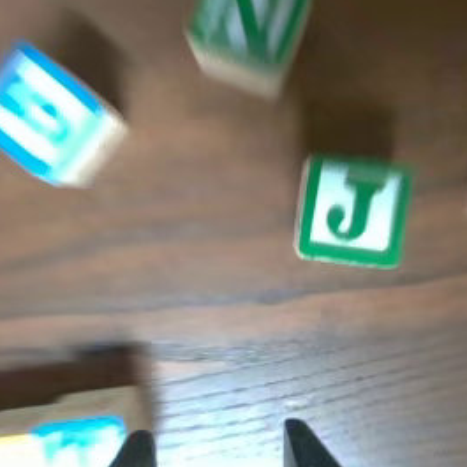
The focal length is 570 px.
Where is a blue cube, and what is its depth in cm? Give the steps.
Position in the image: (44, 118)
Endpoints: (17, 161), (76, 82)
Size in pixels = sqrt((76 - 17)**2 + (161 - 82)**2) = 99 px
True size ~ 3.0 cm
Depth = focal length * true size / size in pixels = 570 * 3.0 / 99 = 17.3 cm
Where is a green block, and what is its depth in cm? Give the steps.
Position in the image: (355, 196)
Endpoints: (346, 264), (359, 159)
Size in pixels = sqrt((359 - 346)**2 + (264 - 159)**2) = 106 px
True size ~ 3.0 cm
Depth = focal length * true size / size in pixels = 570 * 3.0 / 106 = 16.1 cm
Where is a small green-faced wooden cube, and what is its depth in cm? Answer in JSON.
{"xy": [252, 9], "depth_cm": 15.8}
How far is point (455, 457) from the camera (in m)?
0.199
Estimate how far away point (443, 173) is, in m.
0.188
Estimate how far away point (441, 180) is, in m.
0.188
